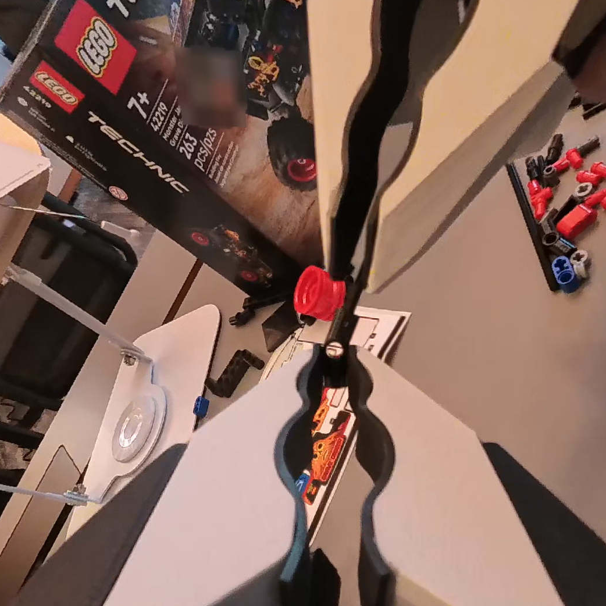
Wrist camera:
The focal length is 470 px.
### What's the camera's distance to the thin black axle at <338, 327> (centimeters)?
13.7 cm

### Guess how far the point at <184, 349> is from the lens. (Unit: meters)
0.429 m

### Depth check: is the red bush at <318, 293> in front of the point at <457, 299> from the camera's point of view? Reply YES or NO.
NO

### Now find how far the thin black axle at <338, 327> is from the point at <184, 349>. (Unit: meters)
0.316 m

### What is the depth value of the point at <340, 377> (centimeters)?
13.9 cm

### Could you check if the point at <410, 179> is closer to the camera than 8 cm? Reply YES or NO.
NO

